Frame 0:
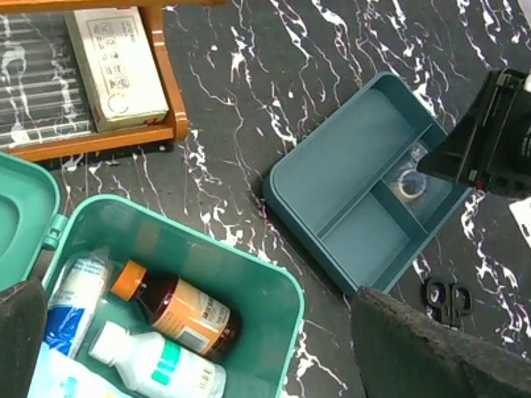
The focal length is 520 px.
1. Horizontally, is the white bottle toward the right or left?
left
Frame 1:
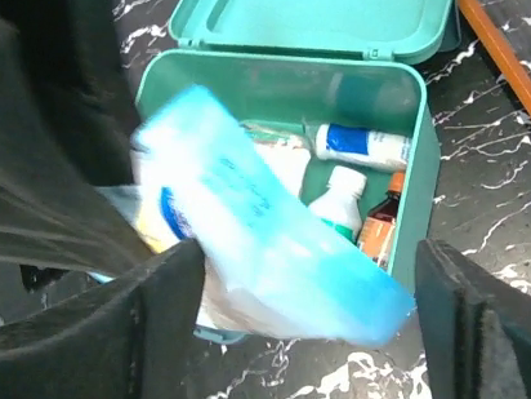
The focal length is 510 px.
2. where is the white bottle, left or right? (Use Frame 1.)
right
